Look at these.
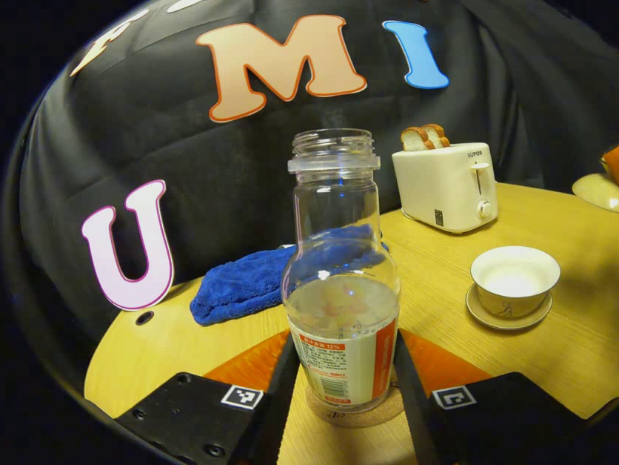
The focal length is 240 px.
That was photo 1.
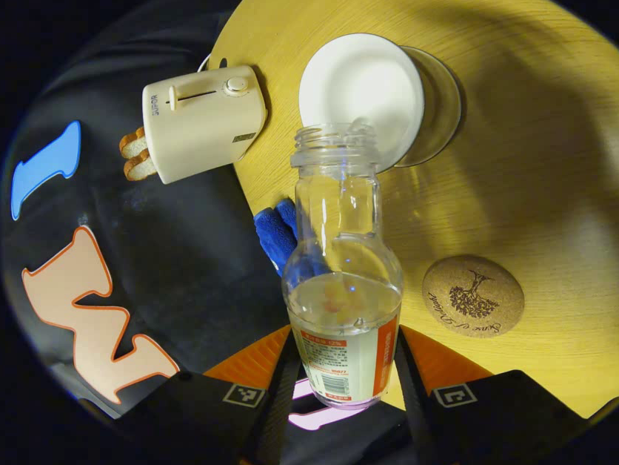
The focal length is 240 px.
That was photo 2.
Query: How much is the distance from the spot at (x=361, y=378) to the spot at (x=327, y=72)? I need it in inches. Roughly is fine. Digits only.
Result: 7
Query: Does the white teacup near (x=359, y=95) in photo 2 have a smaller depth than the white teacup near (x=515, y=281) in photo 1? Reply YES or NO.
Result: YES.
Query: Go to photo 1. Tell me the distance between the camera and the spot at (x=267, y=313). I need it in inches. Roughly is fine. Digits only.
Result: 11
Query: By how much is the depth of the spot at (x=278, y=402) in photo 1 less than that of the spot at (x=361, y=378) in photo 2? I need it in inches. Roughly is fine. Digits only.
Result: 1
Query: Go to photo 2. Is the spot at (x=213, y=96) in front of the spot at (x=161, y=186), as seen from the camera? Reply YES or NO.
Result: YES.
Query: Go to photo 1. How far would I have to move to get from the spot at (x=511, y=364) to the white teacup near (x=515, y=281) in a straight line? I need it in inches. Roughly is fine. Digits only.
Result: 3
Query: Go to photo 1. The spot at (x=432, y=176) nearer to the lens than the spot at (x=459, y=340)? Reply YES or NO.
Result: NO.
